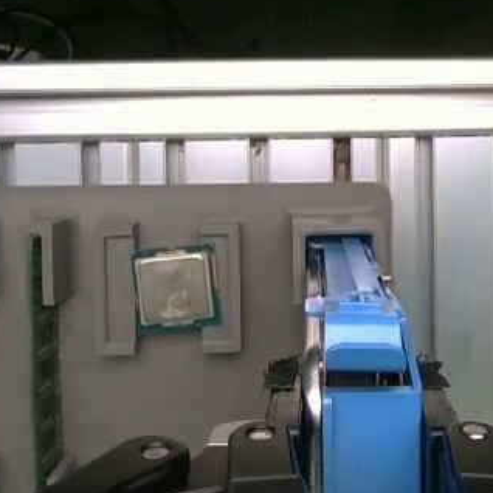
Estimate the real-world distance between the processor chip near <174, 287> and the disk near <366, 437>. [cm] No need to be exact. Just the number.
16
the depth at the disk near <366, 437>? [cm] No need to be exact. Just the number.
12
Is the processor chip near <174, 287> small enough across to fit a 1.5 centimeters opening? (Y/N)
N
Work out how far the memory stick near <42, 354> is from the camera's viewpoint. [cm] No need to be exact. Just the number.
26
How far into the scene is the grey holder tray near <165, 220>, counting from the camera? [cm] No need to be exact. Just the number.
28
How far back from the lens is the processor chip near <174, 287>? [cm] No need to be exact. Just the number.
27
